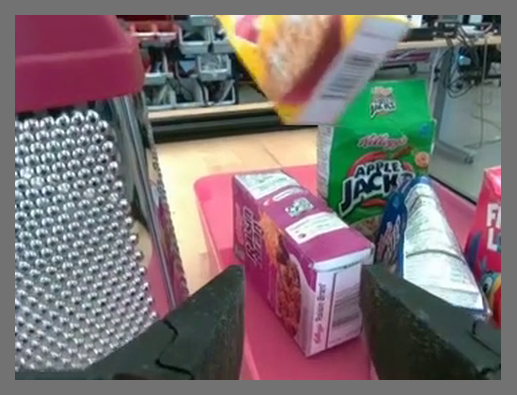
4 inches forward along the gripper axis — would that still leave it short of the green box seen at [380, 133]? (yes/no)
yes

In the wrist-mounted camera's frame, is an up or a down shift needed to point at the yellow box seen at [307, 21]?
up

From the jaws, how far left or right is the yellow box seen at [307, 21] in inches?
0.6 to the right

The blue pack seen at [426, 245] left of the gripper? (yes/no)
no

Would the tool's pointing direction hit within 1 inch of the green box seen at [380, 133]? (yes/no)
no

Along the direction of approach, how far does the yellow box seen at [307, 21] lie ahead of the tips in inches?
5.9

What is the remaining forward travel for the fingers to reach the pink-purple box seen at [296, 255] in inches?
4.9

